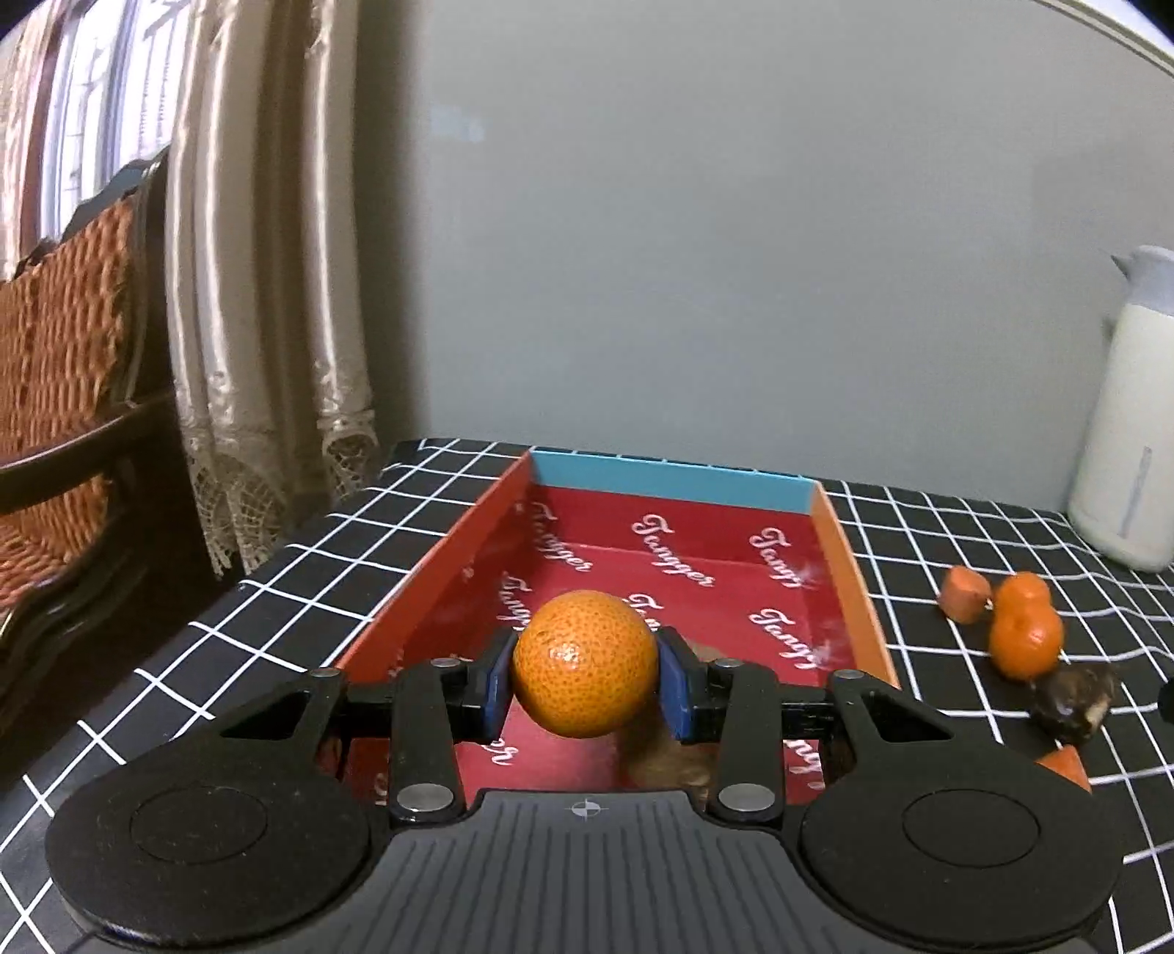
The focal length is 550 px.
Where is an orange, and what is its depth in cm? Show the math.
Position in the image: (585, 657)
Edge pixels: (542, 726), (627, 605)
Apparent size = sqrt((627 - 542)**2 + (726 - 605)**2) = 148 px
True size ~ 3.5 cm
Depth = focal length * true size / apparent size = 550 * 3.5 / 148 = 13.0 cm
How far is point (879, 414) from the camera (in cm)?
44.3
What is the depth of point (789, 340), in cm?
44.5
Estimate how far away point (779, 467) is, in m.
0.491
